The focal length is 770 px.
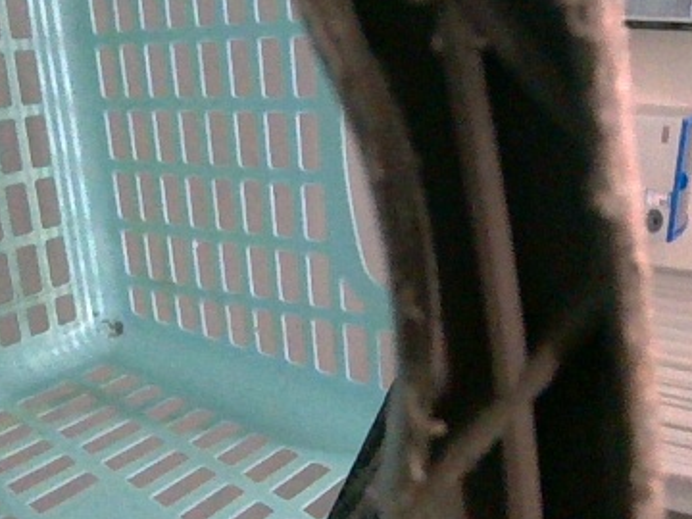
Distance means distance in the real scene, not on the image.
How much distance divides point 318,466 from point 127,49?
7.29 inches

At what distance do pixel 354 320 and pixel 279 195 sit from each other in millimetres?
56

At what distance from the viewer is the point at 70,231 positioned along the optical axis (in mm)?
348

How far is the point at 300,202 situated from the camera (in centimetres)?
29.2

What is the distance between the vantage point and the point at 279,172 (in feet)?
0.963

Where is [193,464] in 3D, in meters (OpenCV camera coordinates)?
(-0.058, 0.078, 0.297)

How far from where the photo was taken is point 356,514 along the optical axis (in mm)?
87

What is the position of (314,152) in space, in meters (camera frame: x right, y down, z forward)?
(-0.012, -0.039, 0.282)

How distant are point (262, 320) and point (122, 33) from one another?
13.1 centimetres

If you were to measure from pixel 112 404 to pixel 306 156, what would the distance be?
14.1 cm

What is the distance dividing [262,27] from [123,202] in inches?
4.37

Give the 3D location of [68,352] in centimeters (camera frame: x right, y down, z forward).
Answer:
(-12.7, 4.2, 35.5)

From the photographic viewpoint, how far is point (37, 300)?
1.125ft

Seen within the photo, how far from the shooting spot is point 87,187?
0.348 meters

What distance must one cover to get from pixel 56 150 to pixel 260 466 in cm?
16.2

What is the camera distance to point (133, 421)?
32.4 cm

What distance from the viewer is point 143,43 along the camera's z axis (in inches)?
12.29

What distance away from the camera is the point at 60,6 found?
0.322 m
